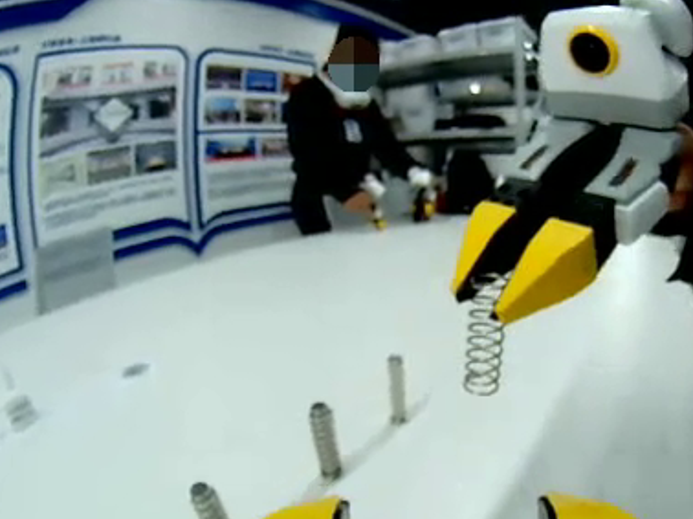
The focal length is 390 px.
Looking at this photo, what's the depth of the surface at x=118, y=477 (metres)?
0.239
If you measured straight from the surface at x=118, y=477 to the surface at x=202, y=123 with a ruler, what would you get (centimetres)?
226.0
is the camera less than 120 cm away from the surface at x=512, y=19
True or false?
False.
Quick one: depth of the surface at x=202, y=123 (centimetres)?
215.0
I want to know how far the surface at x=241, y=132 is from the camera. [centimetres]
235.1
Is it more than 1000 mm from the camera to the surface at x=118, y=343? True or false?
False.
